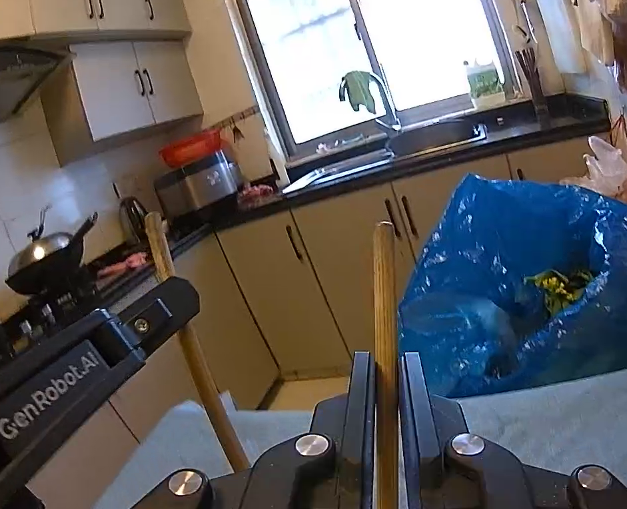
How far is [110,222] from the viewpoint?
172.2 centimetres

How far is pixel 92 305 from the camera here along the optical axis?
1050mm

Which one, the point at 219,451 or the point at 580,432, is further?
the point at 219,451

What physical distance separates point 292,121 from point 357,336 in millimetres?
1110

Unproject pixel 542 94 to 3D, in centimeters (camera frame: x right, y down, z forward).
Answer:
(86.2, -63.2, 131.6)

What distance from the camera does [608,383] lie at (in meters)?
0.271

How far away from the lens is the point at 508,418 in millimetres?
294

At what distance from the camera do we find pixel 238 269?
1.595 meters

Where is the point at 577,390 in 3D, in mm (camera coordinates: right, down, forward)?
(222, 119, 283)

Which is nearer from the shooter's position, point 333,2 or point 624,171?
point 624,171

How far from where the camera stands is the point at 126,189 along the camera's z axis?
1823mm

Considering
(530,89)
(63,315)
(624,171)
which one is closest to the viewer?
(624,171)

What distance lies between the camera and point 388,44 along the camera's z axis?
1.641 meters

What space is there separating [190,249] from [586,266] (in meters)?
1.251

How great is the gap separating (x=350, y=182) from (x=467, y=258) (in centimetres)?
78.7

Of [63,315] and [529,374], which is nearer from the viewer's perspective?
[529,374]

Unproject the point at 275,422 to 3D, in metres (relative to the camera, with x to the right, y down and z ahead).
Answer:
(-0.045, 0.178, 0.412)

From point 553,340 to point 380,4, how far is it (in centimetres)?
172.0

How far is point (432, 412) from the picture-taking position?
8.7cm

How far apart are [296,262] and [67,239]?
0.814 m

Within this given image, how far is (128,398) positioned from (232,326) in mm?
563

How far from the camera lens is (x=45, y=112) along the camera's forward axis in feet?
4.653

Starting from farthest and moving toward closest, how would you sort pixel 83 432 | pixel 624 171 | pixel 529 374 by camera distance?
1. pixel 83 432
2. pixel 624 171
3. pixel 529 374
